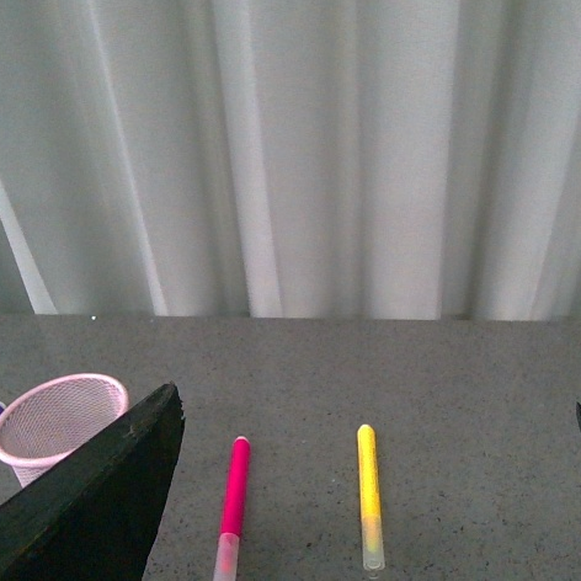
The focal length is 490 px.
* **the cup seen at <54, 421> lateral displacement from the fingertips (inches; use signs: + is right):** -8
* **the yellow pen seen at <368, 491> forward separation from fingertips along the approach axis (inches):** 7
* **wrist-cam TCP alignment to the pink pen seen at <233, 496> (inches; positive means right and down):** (-4, 11)
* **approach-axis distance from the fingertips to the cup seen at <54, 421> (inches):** 7
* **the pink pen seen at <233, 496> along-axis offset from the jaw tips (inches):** 7
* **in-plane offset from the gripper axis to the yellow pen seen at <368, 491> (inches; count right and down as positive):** (1, 11)
